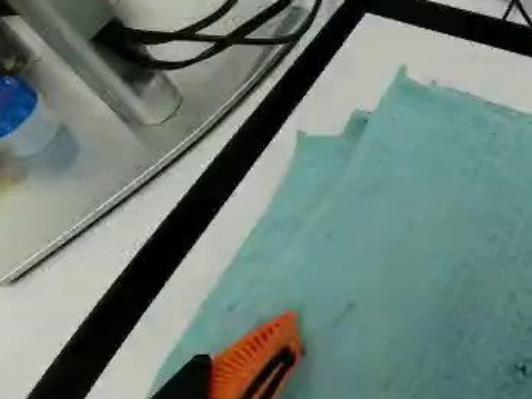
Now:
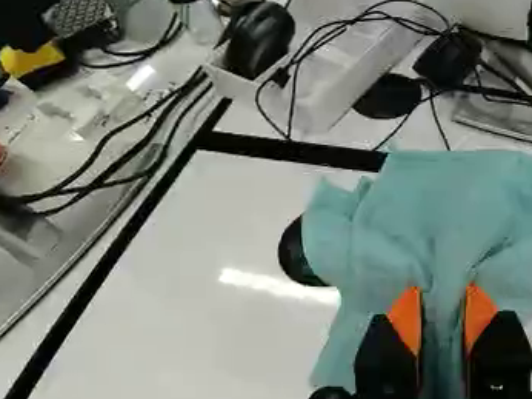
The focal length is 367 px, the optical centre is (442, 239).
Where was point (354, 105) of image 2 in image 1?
out of view
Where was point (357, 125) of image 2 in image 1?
out of view
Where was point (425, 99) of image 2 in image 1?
out of view
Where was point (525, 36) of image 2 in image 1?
out of view
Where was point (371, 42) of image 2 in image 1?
out of view
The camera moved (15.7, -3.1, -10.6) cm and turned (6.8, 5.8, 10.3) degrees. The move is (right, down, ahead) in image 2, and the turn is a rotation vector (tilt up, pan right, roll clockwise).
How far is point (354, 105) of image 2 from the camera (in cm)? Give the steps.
Same point in image 1: out of view, so can't triangulate
Depth ≈ 44.7 cm
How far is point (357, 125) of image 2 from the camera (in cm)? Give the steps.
Same point in image 1: out of view, so can't triangulate
Depth ≈ 43.4 cm
